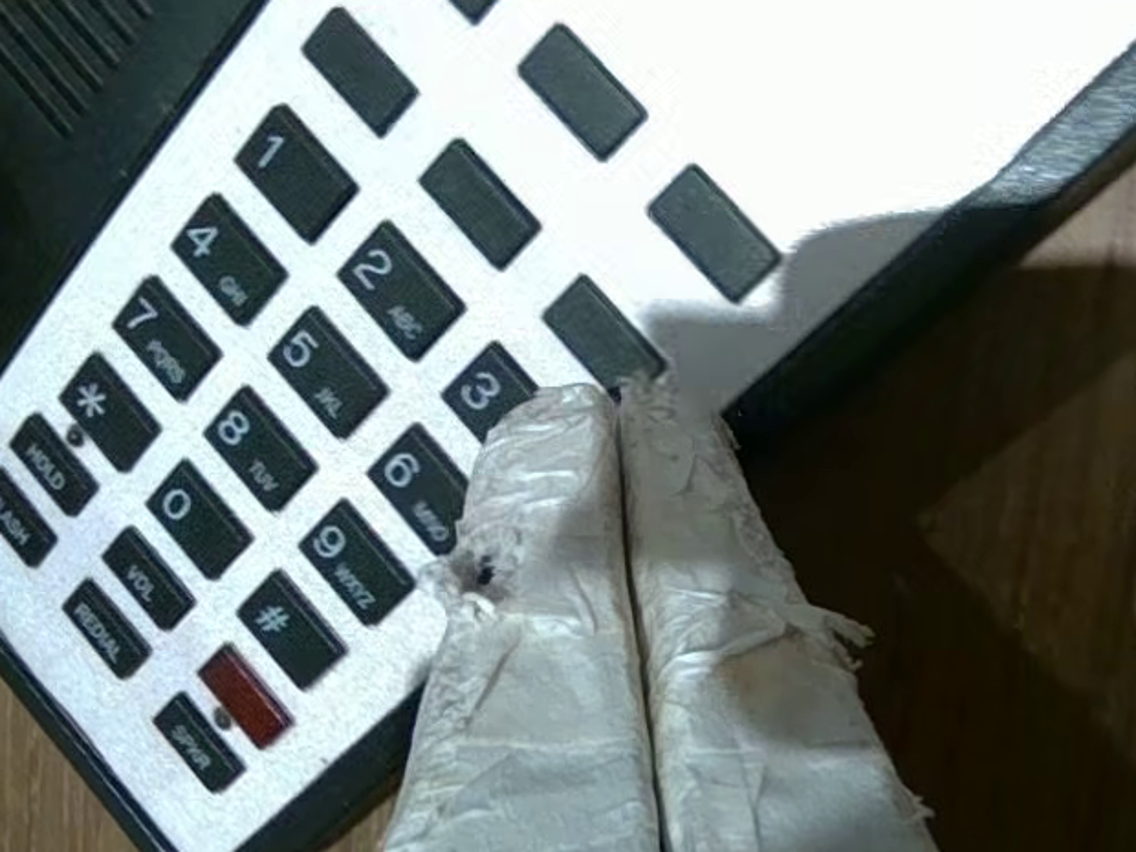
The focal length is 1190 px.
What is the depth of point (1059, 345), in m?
0.16
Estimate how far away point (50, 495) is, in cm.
17.2
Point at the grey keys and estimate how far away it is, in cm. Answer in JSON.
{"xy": [284, 363], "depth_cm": 15.0}
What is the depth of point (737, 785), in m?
0.07
